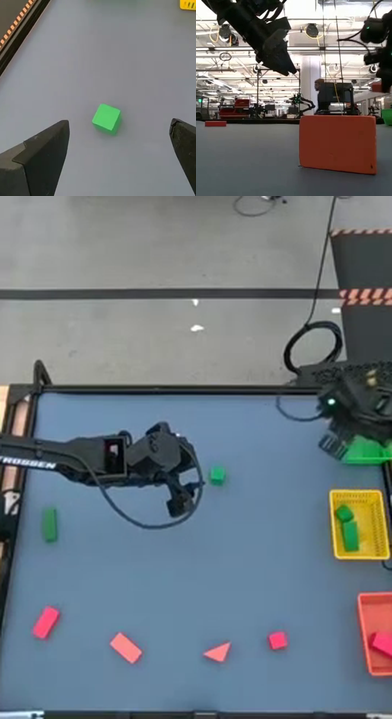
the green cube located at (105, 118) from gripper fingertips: 0.120 m
